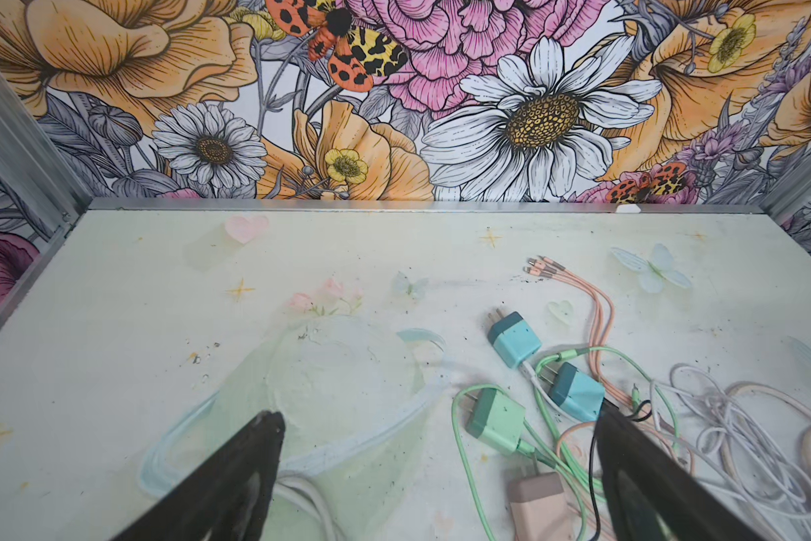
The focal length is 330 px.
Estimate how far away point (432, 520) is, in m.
0.275
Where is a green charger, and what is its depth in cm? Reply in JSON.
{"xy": [493, 421], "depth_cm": 30.6}
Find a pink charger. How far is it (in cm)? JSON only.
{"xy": [537, 505], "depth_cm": 26.4}
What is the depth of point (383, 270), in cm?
43.0
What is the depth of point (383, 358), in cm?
35.6
